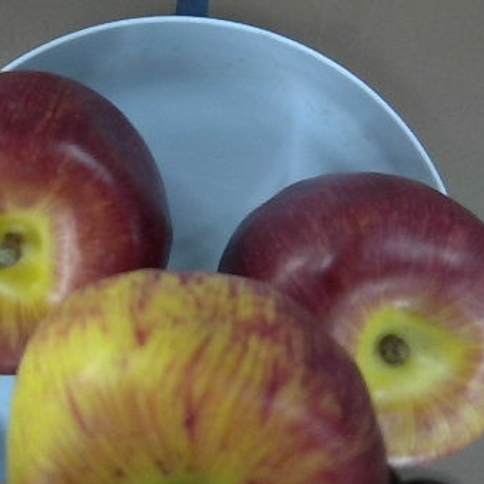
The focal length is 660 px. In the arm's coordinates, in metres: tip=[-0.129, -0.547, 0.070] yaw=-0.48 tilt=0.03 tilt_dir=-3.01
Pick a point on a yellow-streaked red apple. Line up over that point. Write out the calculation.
Yellow-streaked red apple: pixel (404, 274)
Going straight down, the gripper lands at: (199, 344)
Error right in the image ≈ 0.045 m
Error up in the image ≈ 0.041 m
Image right, in the arm's axes = (cos(yaw), sin(yaw)) = (cos(-0.48), sin(-0.48)) = (0.887, -0.462)
Image up, in the arm's axes = (-sin(yaw), cos(yaw)) = (0.462, 0.887)
Move = error right × image right + error up × image up = 0.045 × (0.887, -0.462) + 0.041 × (0.462, 0.887) = (0.059, 0.016) m
Goal = tip + move = (-0.129, -0.547) + (0.059, 0.016) = (-0.070, -0.531) m
Distance to move = √(0.059² + 0.016²) = 0.061 m
Lined up to begin with (within 0.02 m)? 0.061 ≥ 0.02, so no
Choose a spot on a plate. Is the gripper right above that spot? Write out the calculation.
Plate: pixel (242, 112)
Going straight down, the gripper lands at: (199, 344)
Error right in the image ≈ 0.014 m
Error up in the image ≈ 0.079 m
Image right, in the arm's axes = (cos(yaw), sin(yaw)) = (cos(-0.48), sin(-0.48)) = (0.887, -0.462)
Image up, in the arm's axes = (-sin(yaw), cos(yaw)) = (0.462, 0.887)
Move = error right × image right + error up × image up = 0.014 × (0.887, -0.462) + 0.079 × (0.462, 0.887) = (0.049, 0.064) m
Goal = tip + move = (-0.129, -0.547) + (0.049, 0.064) = (-0.080, -0.483) m
Distance to move = √(0.049² + 0.064²) = 0.081 m
Lined up (within 0.02 m)? 0.081 ≥ 0.02, so no
